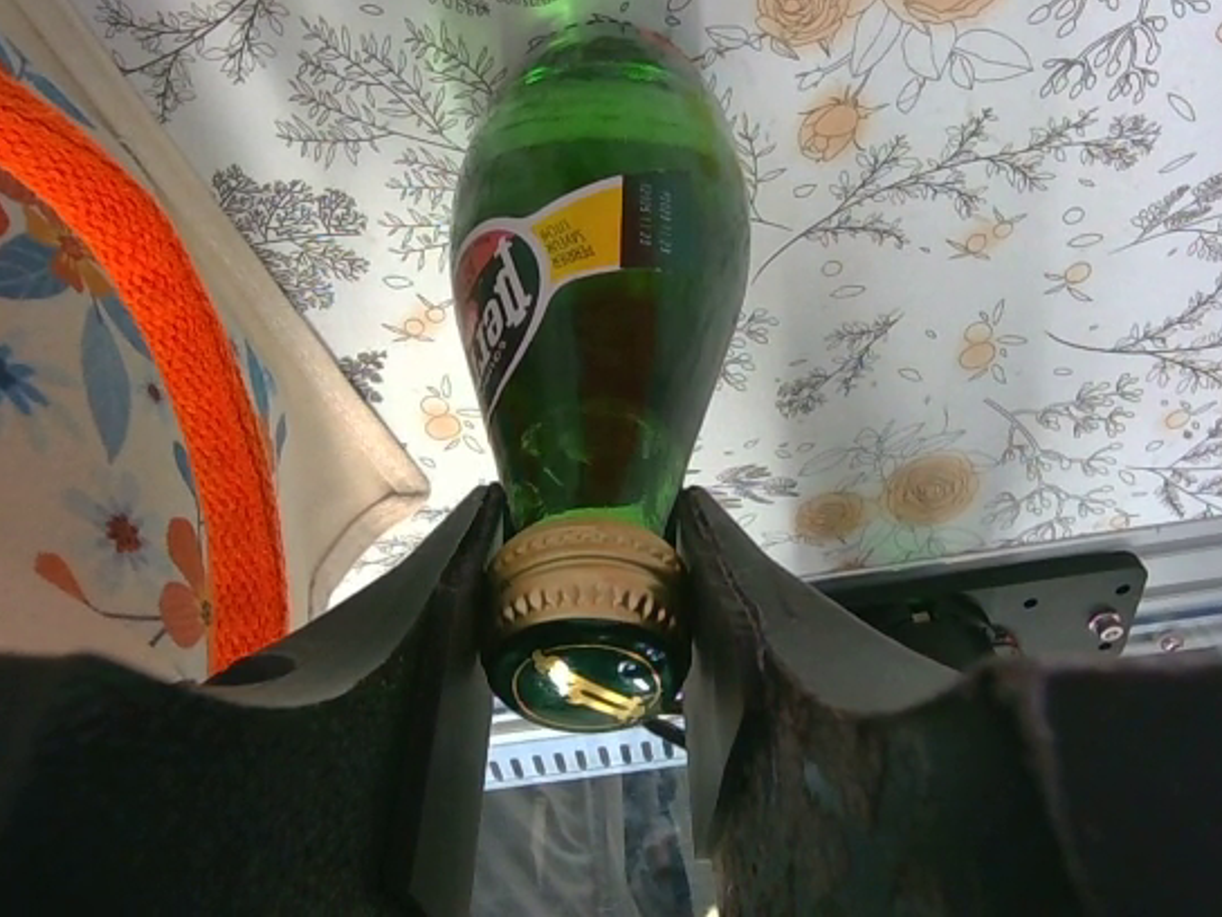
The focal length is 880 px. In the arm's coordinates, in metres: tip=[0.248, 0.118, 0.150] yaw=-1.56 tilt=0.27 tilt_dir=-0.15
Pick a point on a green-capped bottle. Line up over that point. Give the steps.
Green-capped bottle: pixel (598, 225)
Going straight down, the gripper lands at: (590, 497)
Offset right in the picture ~ 0.002 m
Offset up in the picture ~ 0.038 m
Picture right, in the arm's axes = (cos(yaw), sin(yaw)) = (cos(-1.56), sin(-1.56)) = (0.011, -1.000)
Picture up, in the arm's axes = (-sin(yaw), cos(yaw)) = (1.000, 0.011)
Move = offset right * picture right + offset up * picture up = 0.002 * (0.011, -1.000) + 0.038 * (1.000, 0.011) = (0.038, -0.002) m
Goal = tip + move = (0.248, 0.118) + (0.038, -0.002) = (0.286, 0.116) m
Distance to move = sqrt(0.038**2 + (-0.002)**2) = 0.038 m
Lined up before moving (within 0.02 m)? 0.038 >= 0.02, so no
